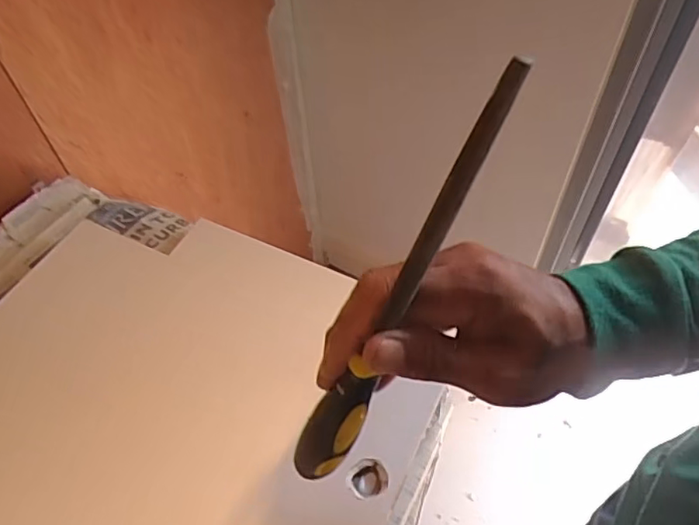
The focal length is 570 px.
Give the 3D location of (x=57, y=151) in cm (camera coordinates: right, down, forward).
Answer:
(-34.5, -13.2, 67.4)

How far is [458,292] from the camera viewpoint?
10.33 inches

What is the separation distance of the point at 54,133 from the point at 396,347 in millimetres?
571

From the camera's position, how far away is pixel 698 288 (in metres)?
0.289

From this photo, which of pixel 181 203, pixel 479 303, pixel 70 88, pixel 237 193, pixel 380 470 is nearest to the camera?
pixel 479 303

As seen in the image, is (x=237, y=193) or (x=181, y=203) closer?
(x=181, y=203)

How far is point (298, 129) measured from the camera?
44.97 inches

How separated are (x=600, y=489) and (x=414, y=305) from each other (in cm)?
102.3

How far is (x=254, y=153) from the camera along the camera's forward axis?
1018mm

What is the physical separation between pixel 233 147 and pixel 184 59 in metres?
0.198

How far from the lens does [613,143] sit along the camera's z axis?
0.864m

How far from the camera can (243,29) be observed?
88.1cm

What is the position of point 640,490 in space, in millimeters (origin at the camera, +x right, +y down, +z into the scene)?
(220, 172, 431)

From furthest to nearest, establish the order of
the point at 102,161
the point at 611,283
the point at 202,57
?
the point at 202,57, the point at 102,161, the point at 611,283

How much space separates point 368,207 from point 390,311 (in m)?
1.107

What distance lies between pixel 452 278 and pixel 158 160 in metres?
0.673

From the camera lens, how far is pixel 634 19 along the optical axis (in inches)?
26.83

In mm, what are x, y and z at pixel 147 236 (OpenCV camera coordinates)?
(-212, -27, 599)

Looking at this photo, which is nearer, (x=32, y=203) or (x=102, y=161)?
(x=32, y=203)

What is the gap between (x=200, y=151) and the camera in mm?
899

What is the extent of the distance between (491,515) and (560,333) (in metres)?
0.981

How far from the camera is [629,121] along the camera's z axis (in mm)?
825

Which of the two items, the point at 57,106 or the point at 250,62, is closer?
the point at 57,106
